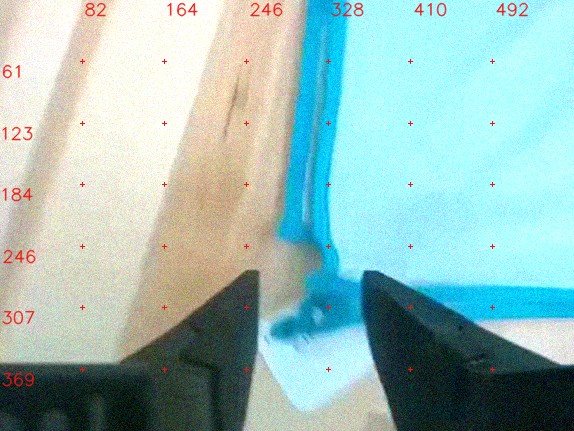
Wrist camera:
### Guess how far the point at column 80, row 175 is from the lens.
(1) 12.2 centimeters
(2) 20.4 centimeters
1

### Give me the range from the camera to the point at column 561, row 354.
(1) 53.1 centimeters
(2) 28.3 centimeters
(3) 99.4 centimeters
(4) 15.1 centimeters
4

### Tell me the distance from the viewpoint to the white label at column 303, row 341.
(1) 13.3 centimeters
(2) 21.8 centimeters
1

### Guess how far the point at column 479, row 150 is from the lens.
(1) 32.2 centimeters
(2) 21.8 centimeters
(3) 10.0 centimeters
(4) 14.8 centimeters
4

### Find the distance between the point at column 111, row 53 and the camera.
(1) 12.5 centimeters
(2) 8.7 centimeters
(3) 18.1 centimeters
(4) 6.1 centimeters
1

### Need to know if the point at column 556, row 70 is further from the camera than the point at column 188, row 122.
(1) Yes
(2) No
1

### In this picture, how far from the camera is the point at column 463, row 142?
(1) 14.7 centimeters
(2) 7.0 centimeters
1

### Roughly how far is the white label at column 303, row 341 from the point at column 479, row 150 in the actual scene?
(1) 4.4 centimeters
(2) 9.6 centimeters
2

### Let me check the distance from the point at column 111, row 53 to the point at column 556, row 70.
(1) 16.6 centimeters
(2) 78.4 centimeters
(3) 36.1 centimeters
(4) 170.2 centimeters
1

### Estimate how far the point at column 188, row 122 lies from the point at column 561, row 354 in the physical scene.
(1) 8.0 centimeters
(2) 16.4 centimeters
2

